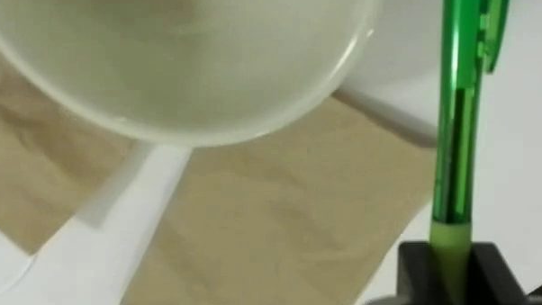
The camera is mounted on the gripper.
Say whether the spot at pixel (x=504, y=47) sits closer to the lens than the spot at pixel (x=40, y=81) does. Yes or no?
No
Say whether the spot at pixel (x=465, y=121) sits closer to the lens than the spot at pixel (x=300, y=293) does. Yes or no?
Yes
I'm checking: the spot at pixel (x=378, y=201) further than 50 cm from the camera? Yes or no?
No
